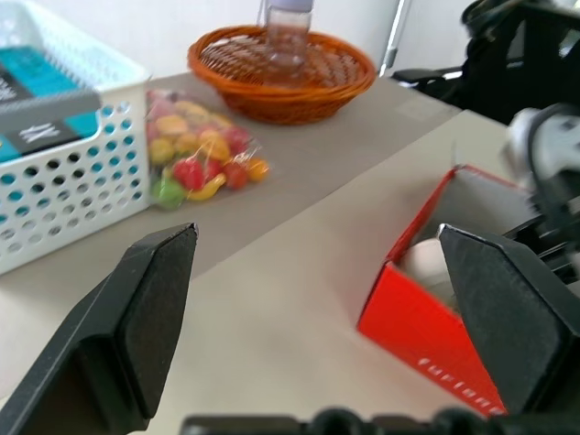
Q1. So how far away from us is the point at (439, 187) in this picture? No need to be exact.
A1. Maybe 31 cm.

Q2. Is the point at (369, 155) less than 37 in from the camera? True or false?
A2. true

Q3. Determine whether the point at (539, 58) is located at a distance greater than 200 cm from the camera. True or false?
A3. false

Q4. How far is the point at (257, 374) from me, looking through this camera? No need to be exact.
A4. Its depth is about 22 cm.

